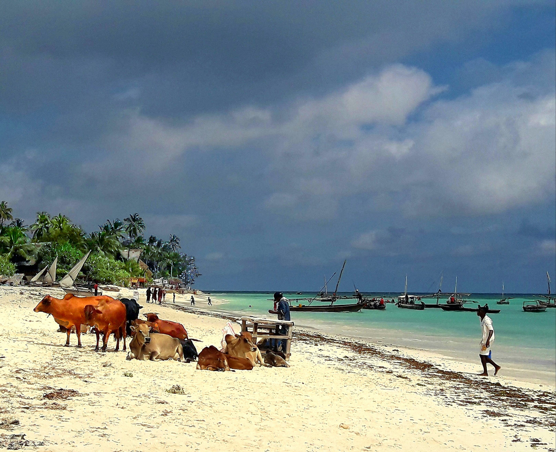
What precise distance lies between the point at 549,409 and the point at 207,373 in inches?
287

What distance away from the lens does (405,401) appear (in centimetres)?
962

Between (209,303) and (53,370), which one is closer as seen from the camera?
(53,370)

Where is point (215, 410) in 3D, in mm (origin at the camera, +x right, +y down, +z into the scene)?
(-890, 2637, 7211)

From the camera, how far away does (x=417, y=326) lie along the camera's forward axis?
42656 mm

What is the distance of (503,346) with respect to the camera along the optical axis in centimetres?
2839

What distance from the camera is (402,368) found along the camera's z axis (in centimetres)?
1509

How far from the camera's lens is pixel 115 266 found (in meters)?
65.1

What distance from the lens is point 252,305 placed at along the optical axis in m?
77.8

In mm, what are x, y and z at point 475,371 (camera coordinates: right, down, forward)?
(6260, 4619, 16047)

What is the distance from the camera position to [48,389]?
728 cm

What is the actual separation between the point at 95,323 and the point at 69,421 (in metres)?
5.47

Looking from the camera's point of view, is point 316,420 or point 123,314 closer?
point 316,420

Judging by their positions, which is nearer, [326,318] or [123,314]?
[123,314]

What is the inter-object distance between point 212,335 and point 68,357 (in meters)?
9.84

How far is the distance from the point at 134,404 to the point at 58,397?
1017 mm

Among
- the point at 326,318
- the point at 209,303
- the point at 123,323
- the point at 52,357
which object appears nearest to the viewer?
the point at 52,357

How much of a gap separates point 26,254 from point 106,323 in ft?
169

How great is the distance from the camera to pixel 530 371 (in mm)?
18500

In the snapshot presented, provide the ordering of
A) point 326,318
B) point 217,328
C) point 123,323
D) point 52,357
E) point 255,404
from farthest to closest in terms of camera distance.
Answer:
1. point 326,318
2. point 217,328
3. point 123,323
4. point 52,357
5. point 255,404

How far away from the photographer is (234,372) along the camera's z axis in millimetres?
10680

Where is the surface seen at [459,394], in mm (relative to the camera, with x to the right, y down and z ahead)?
(4121, 3813, 11438)

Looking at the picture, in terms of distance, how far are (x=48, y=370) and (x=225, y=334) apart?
14.7 ft
